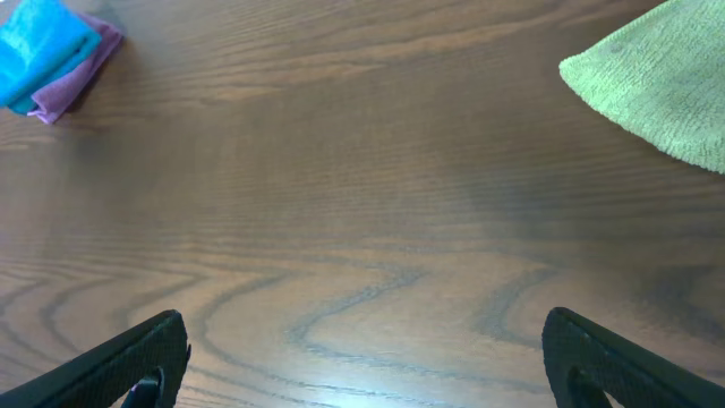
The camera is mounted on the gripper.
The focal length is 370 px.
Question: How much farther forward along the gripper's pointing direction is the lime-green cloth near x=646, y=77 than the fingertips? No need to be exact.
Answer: Approximately 0.16 m

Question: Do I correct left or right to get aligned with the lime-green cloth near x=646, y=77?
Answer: Right

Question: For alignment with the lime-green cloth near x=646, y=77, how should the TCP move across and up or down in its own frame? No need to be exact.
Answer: Right by 0.17 m / up by 0.05 m

